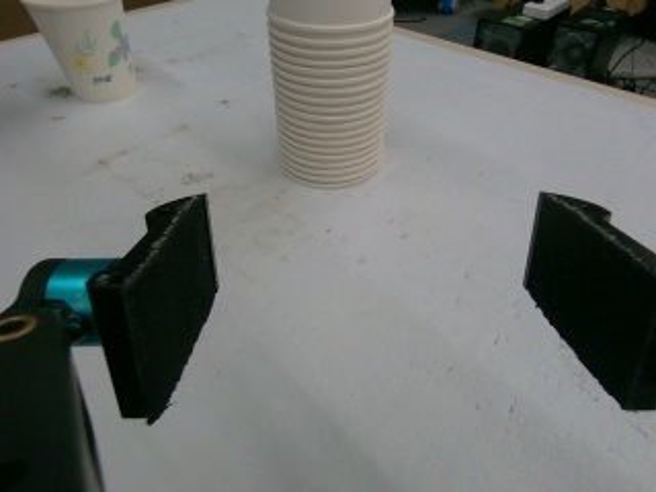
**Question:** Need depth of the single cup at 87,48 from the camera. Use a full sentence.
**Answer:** The depth at the single cup at 87,48 is 14.1 inches.

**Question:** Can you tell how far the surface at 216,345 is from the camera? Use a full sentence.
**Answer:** The surface at 216,345 lies at roughly 8.1 inches from the camera.

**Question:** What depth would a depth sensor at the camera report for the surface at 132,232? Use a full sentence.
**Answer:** In this image, the depth of the surface at 132,232 is roughly 10.4 inches.

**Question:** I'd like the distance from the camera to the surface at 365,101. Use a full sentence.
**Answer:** In this image, the depth of the surface at 365,101 is roughly 10.3 inches.

